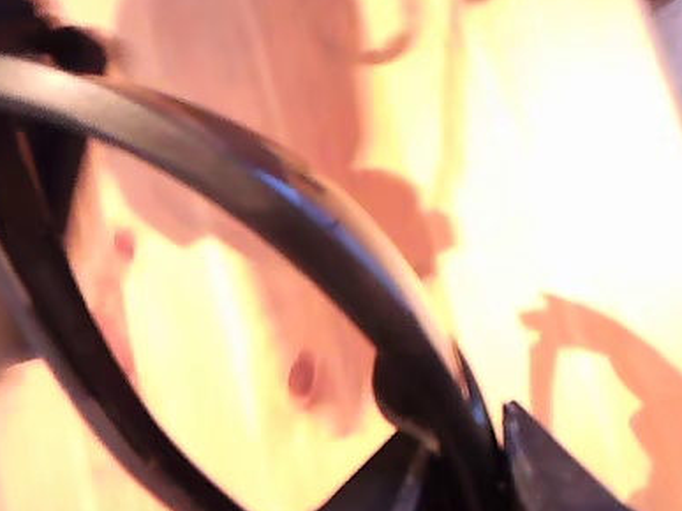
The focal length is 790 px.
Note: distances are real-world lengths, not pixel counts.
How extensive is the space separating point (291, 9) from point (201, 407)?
150 mm

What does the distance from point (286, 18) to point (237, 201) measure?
0.218 m

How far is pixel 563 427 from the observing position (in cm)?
22.9

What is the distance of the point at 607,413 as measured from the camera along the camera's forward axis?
22.2cm

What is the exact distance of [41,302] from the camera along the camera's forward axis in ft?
0.386

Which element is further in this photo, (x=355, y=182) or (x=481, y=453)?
(x=355, y=182)

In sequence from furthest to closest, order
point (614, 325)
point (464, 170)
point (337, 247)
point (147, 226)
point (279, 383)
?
point (147, 226) → point (279, 383) → point (464, 170) → point (614, 325) → point (337, 247)

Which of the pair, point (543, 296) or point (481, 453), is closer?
point (481, 453)

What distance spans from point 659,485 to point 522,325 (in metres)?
0.060

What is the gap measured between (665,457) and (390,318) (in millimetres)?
151

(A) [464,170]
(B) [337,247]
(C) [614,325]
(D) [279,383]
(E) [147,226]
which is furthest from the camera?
(E) [147,226]

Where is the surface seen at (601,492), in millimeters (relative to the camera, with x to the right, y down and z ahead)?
(32, 29, 96)

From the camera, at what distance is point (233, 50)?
30.8 centimetres

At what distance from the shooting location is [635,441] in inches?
8.57

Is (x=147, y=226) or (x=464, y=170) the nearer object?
(x=464, y=170)

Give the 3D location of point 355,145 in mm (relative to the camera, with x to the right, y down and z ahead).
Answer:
(5, -38, 275)

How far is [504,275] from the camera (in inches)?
9.53

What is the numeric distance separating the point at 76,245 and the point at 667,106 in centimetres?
24.3

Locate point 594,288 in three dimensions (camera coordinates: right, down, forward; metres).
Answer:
(0.074, 0.010, 0.226)

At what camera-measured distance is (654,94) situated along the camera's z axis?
0.720ft

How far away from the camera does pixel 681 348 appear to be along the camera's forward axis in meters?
0.212

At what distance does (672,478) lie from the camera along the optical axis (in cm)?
21.2

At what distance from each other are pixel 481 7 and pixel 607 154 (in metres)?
0.064
